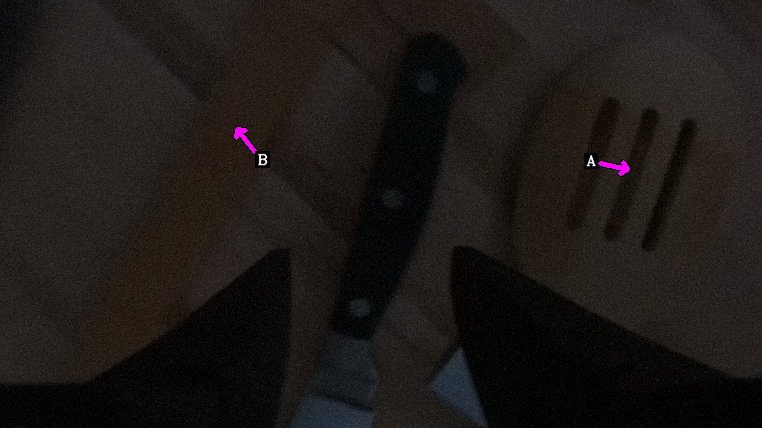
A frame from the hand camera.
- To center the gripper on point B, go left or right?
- Easy: left.
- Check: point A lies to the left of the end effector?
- Nope.
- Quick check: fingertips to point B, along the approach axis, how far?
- Around 7.3 cm to go.
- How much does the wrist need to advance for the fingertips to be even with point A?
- 5.5 cm ahead.
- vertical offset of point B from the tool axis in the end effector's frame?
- Point B is 0.9 cm up.
